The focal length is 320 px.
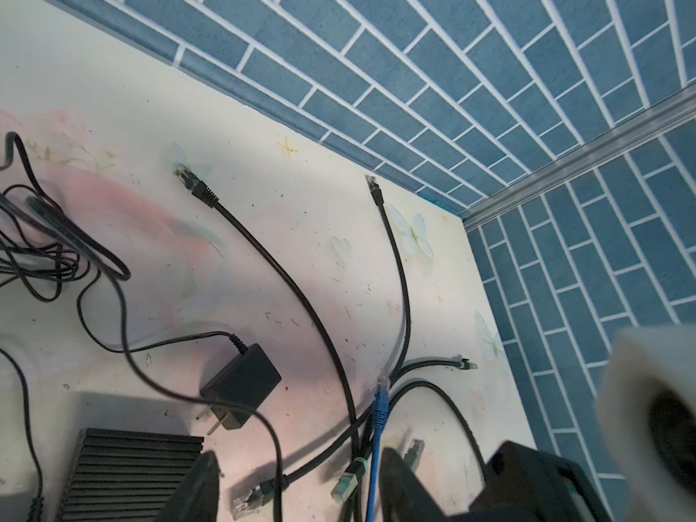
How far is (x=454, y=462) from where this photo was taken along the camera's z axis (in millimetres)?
405

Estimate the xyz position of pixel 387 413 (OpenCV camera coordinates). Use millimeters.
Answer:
(35, 139, 313)

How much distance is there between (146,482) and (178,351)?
0.083 m

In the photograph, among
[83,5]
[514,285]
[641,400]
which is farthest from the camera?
[514,285]

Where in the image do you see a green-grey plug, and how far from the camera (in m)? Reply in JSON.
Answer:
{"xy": [346, 483], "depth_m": 0.259}

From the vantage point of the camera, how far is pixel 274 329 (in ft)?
0.946

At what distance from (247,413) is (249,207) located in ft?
0.624

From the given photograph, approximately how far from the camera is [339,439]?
0.282 metres

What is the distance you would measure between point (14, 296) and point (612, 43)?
66.5 centimetres

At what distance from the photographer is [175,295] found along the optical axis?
0.233 metres

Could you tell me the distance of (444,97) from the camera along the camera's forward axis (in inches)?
19.11

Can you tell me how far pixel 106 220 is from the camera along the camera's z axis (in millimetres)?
216

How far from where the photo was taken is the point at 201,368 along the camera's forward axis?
8.92 inches

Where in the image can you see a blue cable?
(377, 426)

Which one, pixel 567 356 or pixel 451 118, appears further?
pixel 567 356

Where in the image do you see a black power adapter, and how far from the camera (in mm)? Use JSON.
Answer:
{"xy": [240, 393], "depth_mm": 216}

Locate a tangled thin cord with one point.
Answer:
(15, 257)

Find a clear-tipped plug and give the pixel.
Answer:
(247, 497)

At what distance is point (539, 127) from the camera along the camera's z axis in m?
0.586

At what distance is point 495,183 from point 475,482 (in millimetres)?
509

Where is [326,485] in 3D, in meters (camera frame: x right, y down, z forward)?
(-0.020, 0.181, 0.267)

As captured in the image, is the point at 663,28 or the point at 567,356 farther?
the point at 567,356
